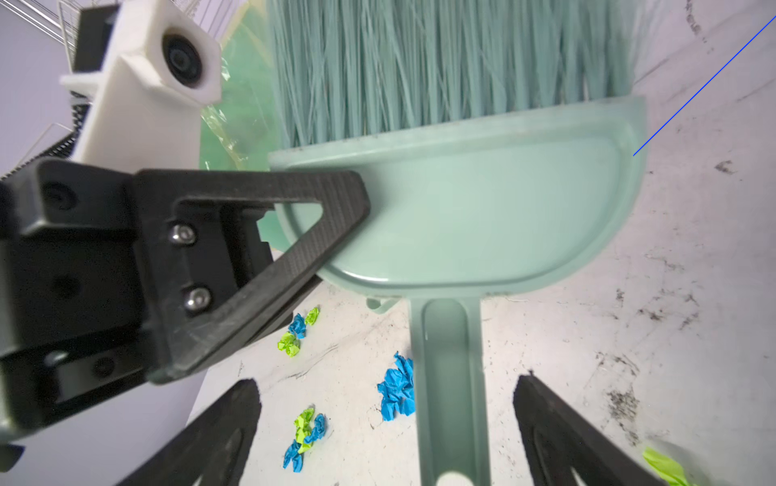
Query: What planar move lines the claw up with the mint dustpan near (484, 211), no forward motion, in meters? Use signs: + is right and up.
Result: (0.033, 0.055)
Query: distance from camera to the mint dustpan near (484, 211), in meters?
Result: 0.086
